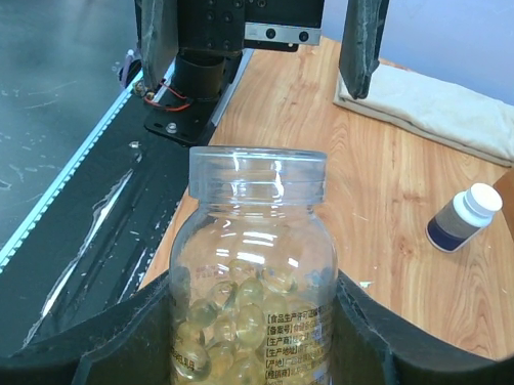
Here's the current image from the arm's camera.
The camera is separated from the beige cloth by 0.637 metres.
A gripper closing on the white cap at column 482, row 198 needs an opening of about 0.039 metres.
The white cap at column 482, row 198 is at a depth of 0.445 metres.
